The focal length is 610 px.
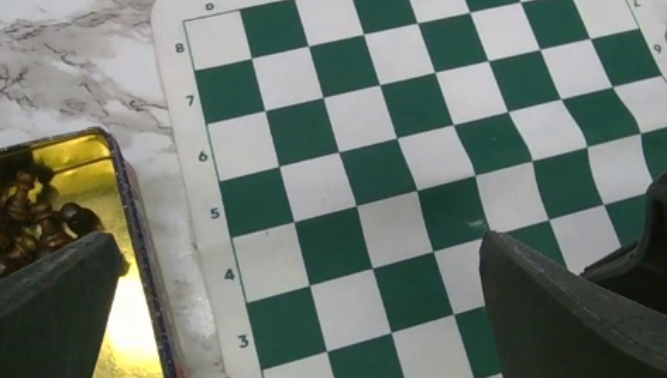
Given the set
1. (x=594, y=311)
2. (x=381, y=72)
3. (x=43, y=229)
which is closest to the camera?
(x=594, y=311)

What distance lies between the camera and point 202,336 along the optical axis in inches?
13.18

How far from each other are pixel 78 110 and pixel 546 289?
1.076 feet

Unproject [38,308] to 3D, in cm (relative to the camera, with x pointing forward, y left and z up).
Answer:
(10.7, 5.2, -2.1)

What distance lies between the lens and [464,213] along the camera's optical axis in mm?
364

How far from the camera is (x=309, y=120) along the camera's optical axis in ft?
1.23

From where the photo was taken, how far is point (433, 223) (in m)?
0.36

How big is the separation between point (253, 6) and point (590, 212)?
0.813ft

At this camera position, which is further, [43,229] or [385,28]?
[385,28]

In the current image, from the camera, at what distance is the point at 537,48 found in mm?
400

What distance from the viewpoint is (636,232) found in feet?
1.21

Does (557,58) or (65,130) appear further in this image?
(557,58)

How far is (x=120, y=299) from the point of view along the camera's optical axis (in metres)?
0.34

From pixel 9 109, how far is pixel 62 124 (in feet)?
0.11

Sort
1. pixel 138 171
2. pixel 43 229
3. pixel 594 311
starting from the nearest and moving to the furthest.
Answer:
pixel 594 311 → pixel 43 229 → pixel 138 171

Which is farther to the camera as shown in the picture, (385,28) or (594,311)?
(385,28)

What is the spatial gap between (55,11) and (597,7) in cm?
35.9

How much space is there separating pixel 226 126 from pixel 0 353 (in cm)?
28.2

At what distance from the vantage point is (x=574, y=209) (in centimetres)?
37.0

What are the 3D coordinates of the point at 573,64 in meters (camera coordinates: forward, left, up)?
(0.398, -0.157, 0.082)

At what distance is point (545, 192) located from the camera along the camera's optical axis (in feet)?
1.22

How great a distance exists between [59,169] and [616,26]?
0.37 meters

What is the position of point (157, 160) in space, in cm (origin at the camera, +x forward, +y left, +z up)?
(36.0, 10.5, 1.7)
